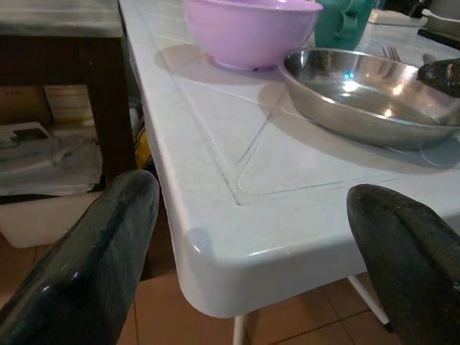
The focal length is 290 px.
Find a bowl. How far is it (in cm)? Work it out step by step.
Pixel: (246, 35)
Edge pixels: (195, 34), (310, 34)
Size in the image = 310 - 195 = 115 px
Real size ≈ 11.3 cm
Depth = focal length · real size / size in the image = 290 · 11.3 / 115 = 28.5 cm
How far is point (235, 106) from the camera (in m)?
0.231
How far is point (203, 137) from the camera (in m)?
0.190
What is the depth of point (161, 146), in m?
0.190
